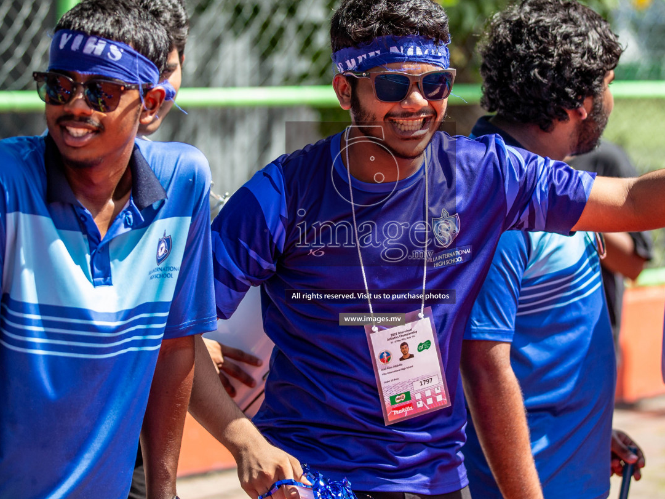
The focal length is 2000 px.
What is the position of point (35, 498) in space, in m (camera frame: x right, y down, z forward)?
(-0.61, 0.51, 4.12)

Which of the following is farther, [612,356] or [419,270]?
[612,356]

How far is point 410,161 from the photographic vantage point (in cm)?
478

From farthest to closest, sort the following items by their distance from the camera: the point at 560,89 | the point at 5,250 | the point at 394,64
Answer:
1. the point at 560,89
2. the point at 394,64
3. the point at 5,250

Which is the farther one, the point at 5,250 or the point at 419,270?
the point at 419,270

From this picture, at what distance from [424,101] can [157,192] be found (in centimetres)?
69

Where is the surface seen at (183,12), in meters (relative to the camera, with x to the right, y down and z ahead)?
(-0.46, -0.73, 6.11)

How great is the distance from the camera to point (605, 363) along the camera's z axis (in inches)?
224

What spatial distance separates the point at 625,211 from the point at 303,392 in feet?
3.02

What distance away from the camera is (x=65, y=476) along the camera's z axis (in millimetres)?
4170

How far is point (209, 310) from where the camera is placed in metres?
4.58

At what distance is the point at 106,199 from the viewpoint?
4353mm

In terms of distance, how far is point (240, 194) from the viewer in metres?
4.67

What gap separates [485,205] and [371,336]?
48 cm

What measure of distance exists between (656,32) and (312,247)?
9.71 m

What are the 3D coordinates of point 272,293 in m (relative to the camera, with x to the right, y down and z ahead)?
(-0.14, 0.10, 4.78)

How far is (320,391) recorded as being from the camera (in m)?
4.64

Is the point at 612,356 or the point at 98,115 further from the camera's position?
the point at 612,356

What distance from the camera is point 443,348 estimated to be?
4.78 m

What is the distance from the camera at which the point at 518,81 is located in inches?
224

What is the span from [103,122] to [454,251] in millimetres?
1006

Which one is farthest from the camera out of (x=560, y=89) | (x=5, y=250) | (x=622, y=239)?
(x=622, y=239)

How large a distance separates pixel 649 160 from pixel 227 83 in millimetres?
7474
